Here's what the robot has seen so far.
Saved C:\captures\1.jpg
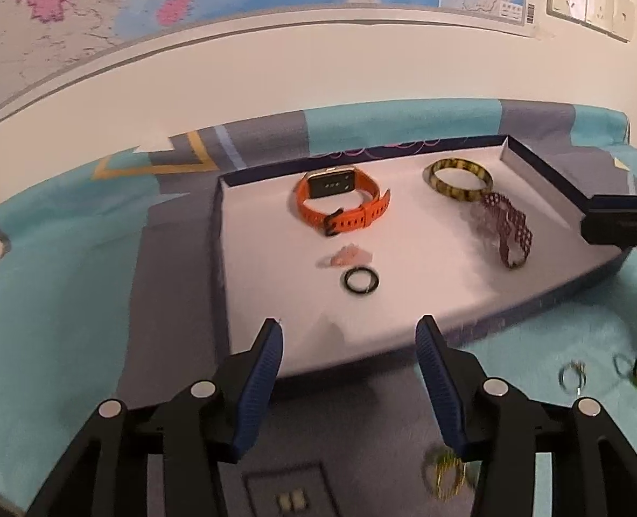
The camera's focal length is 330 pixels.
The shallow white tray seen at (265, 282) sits 21.6 cm from the camera.
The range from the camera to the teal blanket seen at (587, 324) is 16.6 cm.
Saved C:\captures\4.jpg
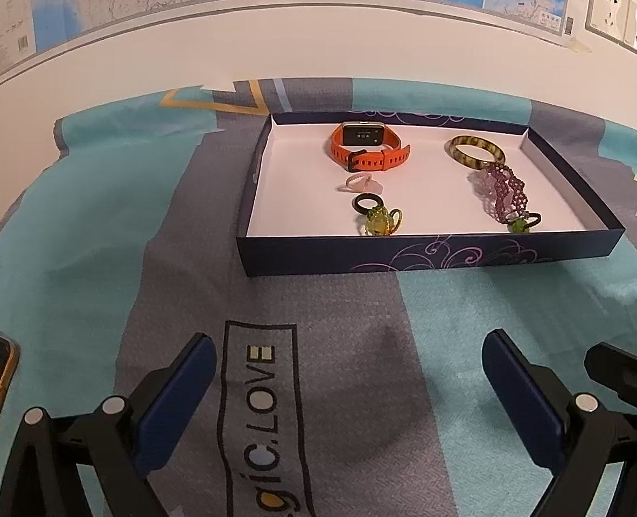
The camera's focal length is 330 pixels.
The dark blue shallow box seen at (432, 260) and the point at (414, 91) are 26.2 cm apart.
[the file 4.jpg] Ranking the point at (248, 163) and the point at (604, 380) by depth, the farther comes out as the point at (248, 163).
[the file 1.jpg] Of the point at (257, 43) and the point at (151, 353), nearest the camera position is the point at (151, 353).
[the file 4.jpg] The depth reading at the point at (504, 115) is 36.1 cm.
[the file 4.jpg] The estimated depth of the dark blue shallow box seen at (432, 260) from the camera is 19.7 cm.
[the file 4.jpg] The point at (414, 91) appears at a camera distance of 35.4 cm.
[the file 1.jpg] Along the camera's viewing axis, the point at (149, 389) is 16.3 cm out.
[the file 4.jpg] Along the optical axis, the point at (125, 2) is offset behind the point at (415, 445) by 13.6 cm.
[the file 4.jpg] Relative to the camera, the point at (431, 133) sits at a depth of 31.9 cm.
